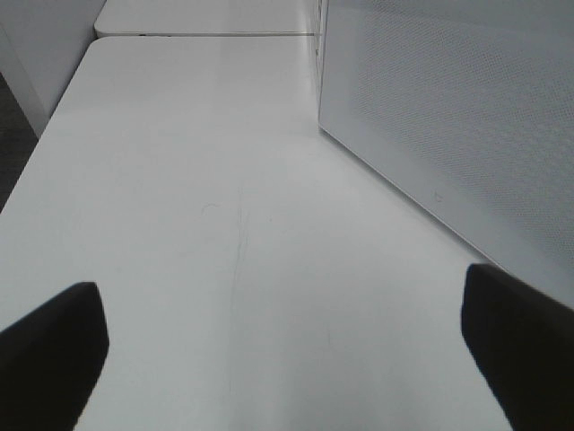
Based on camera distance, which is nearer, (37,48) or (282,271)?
(282,271)

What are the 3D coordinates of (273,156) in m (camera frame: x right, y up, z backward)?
(-0.015, 0.046, -0.523)

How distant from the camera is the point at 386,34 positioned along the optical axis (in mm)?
390

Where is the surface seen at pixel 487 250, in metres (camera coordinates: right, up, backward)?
(0.191, -0.051, -0.421)

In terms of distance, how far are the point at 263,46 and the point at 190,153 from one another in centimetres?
25.0

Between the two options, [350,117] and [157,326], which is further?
[350,117]

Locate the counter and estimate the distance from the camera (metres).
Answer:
[207,198], 0.480 metres

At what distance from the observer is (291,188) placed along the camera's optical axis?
490 millimetres

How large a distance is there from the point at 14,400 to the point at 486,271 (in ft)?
0.350

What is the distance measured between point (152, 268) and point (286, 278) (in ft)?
0.422

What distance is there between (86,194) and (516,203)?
0.422 m

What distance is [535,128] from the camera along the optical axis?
1.046ft

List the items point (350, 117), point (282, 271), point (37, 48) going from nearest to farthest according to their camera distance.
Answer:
point (282, 271), point (350, 117), point (37, 48)

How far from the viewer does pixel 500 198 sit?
1.228ft

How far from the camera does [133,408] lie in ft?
1.116

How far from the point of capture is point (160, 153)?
0.527 meters

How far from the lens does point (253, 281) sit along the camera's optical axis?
41.3 cm

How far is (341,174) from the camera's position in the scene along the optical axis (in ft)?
1.650
